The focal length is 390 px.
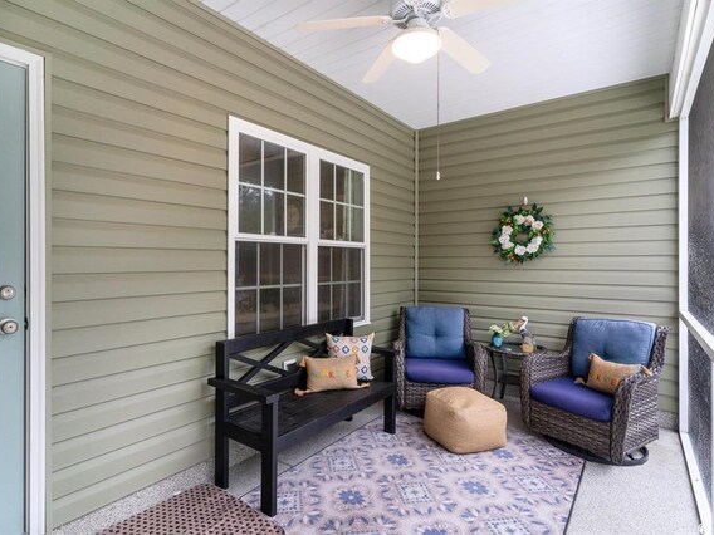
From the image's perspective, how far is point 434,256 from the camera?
15.2ft

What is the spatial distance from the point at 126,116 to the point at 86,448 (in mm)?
1765

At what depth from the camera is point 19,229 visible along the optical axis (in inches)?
68.3

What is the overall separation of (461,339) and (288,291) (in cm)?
184

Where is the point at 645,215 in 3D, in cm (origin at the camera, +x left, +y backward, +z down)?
(-251, -345, -46)

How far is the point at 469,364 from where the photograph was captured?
366cm

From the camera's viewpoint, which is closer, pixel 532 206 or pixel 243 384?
pixel 243 384

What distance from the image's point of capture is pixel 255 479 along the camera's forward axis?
248 cm

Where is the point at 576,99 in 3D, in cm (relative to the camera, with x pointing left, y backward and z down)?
(-210, -377, -161)

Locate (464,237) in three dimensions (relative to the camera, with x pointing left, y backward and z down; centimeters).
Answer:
(-121, -440, -33)

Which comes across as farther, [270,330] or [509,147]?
[509,147]

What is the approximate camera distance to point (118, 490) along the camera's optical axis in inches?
81.0

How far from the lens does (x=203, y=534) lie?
76.8 inches

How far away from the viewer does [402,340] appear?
154 inches

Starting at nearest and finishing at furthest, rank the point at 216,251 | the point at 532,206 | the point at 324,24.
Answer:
the point at 324,24, the point at 216,251, the point at 532,206

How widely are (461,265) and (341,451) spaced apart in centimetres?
246

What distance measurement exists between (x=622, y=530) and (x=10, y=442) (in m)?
3.05

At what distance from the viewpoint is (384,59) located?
2.42 m

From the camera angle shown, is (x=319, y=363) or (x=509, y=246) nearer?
(x=319, y=363)

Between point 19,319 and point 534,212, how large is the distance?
4.07 m

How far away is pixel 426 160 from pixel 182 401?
146 inches

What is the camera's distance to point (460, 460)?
275 centimetres

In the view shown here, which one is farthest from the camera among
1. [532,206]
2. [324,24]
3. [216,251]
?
[532,206]
